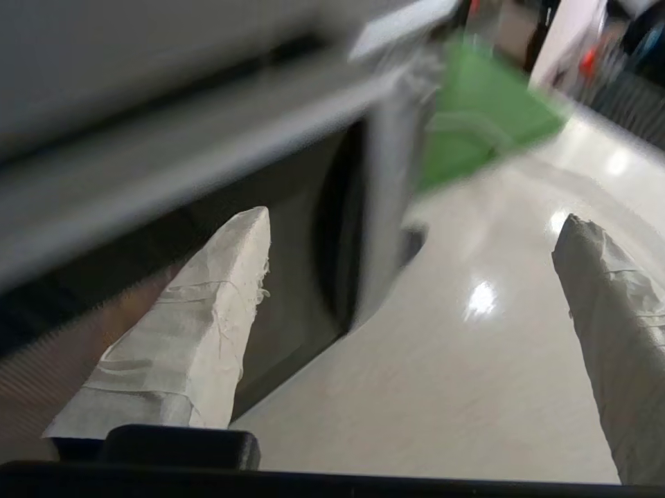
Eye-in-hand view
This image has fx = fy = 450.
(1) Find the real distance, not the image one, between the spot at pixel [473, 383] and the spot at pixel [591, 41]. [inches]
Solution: approx 29 inches
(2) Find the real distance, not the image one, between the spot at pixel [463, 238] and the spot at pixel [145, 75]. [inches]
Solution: approx 16 inches
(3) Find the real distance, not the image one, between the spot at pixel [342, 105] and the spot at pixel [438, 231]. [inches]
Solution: approx 14 inches
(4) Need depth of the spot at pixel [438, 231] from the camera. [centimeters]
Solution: I'd say 53 centimeters.
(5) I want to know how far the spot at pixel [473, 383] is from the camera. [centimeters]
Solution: The camera is 41 centimeters from the spot at pixel [473, 383].
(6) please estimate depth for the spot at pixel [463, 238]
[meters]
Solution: About 0.52 meters.
